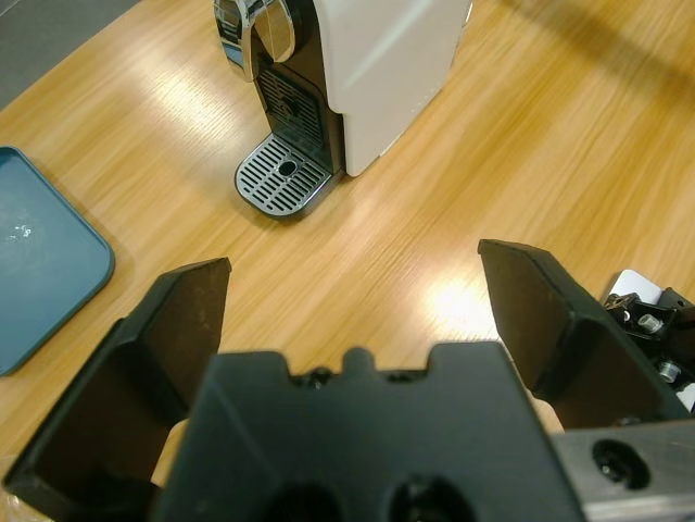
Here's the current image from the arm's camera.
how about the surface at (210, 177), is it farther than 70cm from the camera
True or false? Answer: false
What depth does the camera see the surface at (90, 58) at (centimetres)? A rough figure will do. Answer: 41cm
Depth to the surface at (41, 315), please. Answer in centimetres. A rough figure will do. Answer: 31cm
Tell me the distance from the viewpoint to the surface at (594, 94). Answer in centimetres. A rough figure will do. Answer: 39cm
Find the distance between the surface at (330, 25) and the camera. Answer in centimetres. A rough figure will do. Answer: 18cm
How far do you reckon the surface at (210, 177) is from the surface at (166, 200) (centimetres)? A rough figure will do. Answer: 5cm
